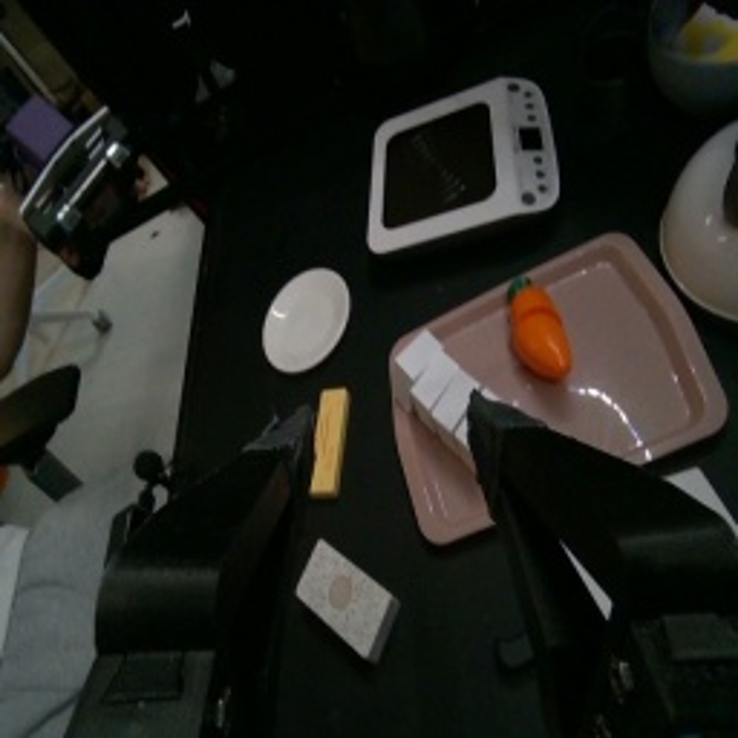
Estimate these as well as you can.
Input: What distance is there between the spot at pixel (177, 157) and the spot at pixel (652, 151)? I need it in millimetres.
Output: 661 millimetres
Input: Estimate the distance that separates the spot at pixel (347, 500) and the spot at pixel (511, 183). I need it in millimetres.
Output: 259 millimetres
Input: For the spot at pixel (439, 171) and the spot at pixel (592, 304), whose distance to the camera is larger?
Output: the spot at pixel (439, 171)
Input: distance camera the spot at pixel (292, 304)
I need it in millimetres.
Output: 505 millimetres
